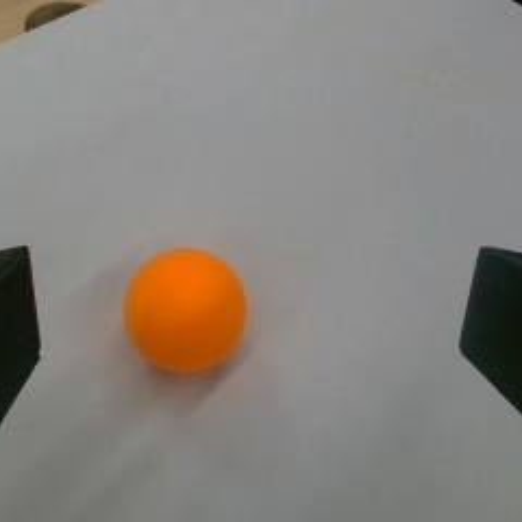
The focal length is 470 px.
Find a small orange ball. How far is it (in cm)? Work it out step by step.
Location: (183, 312)
Edges: (185, 249), (185, 373)
Span in the image = 373 − 249 = 124 px
True span ≈ 3.9 cm
Distance = focal length × true span / span in the image = 470 × 3.9 / 124 = 14.8 cm
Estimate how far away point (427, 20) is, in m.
0.298
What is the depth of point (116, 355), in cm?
16.6
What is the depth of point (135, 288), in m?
0.147
